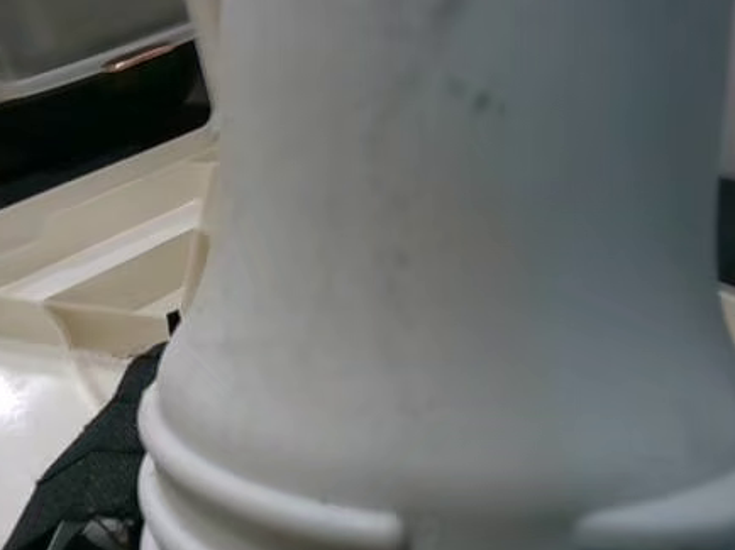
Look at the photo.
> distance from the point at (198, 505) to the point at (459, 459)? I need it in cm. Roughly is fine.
2 cm
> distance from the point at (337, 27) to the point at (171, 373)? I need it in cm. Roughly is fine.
3 cm
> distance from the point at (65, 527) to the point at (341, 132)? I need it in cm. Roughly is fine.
4 cm
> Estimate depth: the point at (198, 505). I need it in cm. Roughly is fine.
6 cm
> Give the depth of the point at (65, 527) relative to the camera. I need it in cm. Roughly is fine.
6 cm
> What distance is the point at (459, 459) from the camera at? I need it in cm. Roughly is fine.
6 cm
